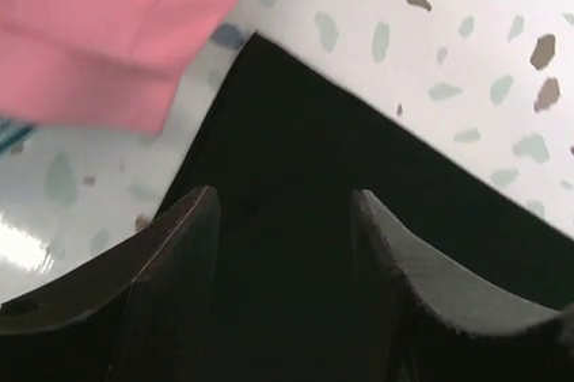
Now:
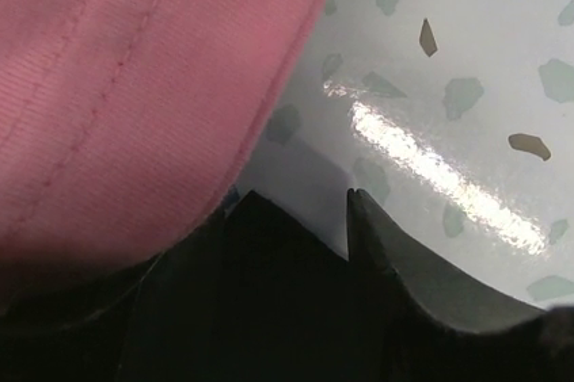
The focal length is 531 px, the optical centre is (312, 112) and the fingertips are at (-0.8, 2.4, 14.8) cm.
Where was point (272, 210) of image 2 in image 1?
[270, 46]
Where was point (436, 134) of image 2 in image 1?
out of view
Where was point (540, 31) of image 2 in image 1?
out of view
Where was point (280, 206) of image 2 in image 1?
[275, 42]
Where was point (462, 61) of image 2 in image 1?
out of view
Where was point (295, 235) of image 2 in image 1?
[284, 62]
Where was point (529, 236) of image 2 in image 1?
[426, 56]
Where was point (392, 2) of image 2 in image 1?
out of view
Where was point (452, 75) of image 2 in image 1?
out of view
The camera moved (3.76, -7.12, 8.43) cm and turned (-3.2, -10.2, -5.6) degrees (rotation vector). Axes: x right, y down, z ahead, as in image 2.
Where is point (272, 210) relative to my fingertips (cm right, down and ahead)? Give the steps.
Same point in image 1: (270, 46)
Lens distortion: small
With the camera's turn undone = (270, 46) rotated by (3.2, 10.2, 5.6) degrees = (373, 16)
Parallax in y = 16 - 210 = -194 px
Pixels from centre = 16 - 112 = -96 px
Depth = (focal length * move down - pixels from centre * move ahead) / parallax = (531 * (-7.12) - (-96) * 8.43) / (-194) = (-3780.72 - (-809.28)) / (-194) = -2971.44 / (-194) = 15.3 cm
Right of the camera = (x - centre x) * depth / focal length = (272 - 312) * 15.3 / 531 = -1.2 cm
Down from the camera = (y - centre y) * depth / focal length = (210 - 112) * 15.3 / 531 = 2.8 cm
Offset = (right, down, depth) - fingertips = (-1.2, 2.8, 15.3) - (-0.8, 2.4, 14.8) = (-0.4, 0.4, 0.5) cm
Between the fingers? yes
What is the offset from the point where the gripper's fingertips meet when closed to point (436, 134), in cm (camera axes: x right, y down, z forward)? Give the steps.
Same point in image 1: out of view, so can't triangulate
Estimated depth ~ 15.7 cm
Right of the camera = (x - centre x) * depth / focal length = (436 - 312) * 15.7 / 531 = 3.7 cm
Down from the camera = (y - centre y) * depth / focal length = (134 - 112) * 15.7 / 531 = 0.7 cm
Offset = (right, down, depth) - fingertips = (3.7, 0.7, 15.7) - (-0.8, 2.4, 14.8) = (4.5, -1.7, 0.9) cm
Between the fingers? no
